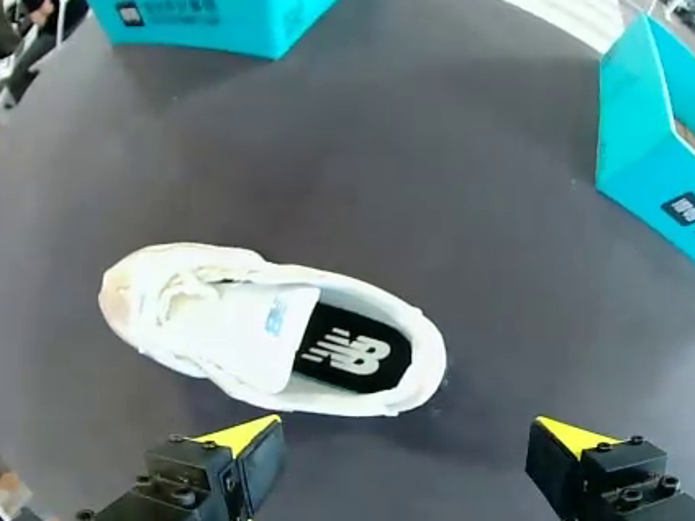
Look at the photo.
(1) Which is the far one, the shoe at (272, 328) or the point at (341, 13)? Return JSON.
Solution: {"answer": "point at (341, 13)"}
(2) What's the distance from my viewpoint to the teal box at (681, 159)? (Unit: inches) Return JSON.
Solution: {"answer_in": 8.2}
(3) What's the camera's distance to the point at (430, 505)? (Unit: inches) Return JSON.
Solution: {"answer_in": 9.8}
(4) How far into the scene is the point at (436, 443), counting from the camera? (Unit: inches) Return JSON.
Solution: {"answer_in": 10.4}
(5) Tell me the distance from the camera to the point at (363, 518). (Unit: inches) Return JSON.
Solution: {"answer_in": 9.7}
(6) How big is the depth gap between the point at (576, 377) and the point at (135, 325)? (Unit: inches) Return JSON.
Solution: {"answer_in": 2.3}
